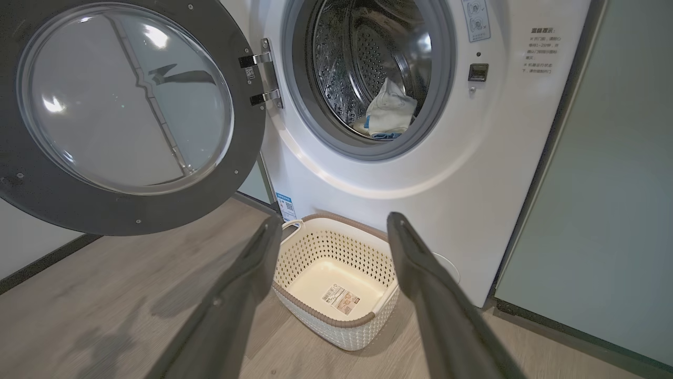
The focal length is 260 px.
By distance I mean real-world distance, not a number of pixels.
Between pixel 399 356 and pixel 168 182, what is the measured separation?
0.56 meters

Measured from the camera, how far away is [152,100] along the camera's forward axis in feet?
1.41

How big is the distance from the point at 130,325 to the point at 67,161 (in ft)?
1.64

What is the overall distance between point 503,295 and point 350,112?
570 mm

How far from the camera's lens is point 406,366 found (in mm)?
487

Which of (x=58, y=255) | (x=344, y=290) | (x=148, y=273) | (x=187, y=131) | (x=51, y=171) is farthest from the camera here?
(x=58, y=255)

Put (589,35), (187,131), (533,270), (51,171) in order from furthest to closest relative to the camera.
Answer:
(187,131), (533,270), (51,171), (589,35)

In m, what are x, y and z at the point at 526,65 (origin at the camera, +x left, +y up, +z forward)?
(-0.219, 0.140, 0.285)

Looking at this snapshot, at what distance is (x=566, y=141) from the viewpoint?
302 millimetres

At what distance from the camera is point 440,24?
32.9cm

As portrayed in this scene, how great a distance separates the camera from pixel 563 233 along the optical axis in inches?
14.10

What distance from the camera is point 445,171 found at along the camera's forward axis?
427mm

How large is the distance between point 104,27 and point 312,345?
0.66 meters

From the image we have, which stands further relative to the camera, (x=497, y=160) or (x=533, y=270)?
(x=533, y=270)

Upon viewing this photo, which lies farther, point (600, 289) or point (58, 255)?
point (58, 255)

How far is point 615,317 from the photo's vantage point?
0.37 meters

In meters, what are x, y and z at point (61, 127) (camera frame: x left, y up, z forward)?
(0.395, 0.089, 0.357)

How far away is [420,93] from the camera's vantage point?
2.098 feet

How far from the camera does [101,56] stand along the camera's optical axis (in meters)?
0.36

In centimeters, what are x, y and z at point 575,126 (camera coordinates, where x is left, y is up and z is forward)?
(-28.2, 7.2, 28.9)

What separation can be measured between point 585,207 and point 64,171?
73.3 centimetres

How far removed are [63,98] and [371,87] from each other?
2.221ft
